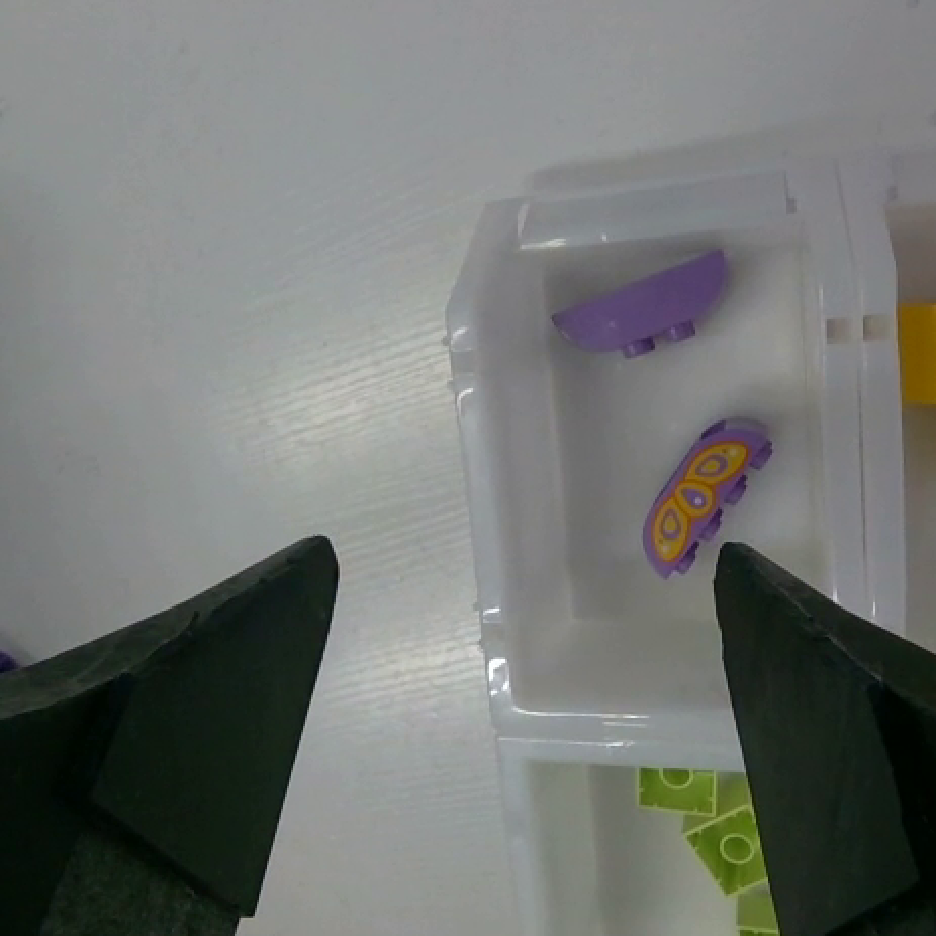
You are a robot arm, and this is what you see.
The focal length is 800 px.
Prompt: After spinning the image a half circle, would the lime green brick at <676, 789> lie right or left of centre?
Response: Left.

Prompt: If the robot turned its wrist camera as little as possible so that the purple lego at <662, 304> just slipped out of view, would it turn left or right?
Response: Left.

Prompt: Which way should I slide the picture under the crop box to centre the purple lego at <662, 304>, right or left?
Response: Left.

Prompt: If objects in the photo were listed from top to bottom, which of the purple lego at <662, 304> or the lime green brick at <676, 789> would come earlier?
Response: The purple lego.

